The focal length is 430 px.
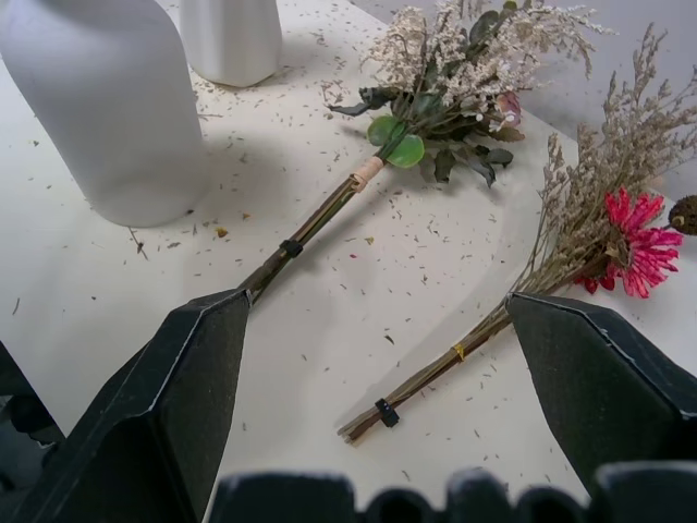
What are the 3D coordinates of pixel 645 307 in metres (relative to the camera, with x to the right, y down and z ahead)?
(0.200, 0.030, 0.282)

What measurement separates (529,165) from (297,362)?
0.818 feet

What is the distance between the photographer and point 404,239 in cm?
29.5

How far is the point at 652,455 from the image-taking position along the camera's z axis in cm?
6.1

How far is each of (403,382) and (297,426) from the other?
63 millimetres

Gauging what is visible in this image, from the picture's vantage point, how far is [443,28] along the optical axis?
306 mm

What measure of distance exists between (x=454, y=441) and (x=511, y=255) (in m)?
0.136

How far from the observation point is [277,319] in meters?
0.251

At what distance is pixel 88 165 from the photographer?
23.4 cm

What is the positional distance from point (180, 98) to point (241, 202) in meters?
0.085

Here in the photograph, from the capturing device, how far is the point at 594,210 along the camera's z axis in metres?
0.276

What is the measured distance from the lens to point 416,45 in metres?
0.298

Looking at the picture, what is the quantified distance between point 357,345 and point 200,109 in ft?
0.738

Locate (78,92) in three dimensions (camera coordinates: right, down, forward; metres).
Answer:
(-0.116, -0.075, 0.186)

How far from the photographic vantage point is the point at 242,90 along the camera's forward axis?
1.173 feet

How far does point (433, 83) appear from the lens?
299 mm

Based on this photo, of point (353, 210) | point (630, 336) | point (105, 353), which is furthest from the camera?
point (353, 210)

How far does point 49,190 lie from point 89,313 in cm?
9.8

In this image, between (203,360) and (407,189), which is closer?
(203,360)

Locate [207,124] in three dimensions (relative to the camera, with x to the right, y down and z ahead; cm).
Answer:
(-10.5, -10.5, 32.9)

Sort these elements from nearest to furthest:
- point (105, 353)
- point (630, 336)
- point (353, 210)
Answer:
point (630, 336)
point (105, 353)
point (353, 210)

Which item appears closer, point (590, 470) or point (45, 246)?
point (590, 470)

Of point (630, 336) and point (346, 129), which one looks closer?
point (630, 336)
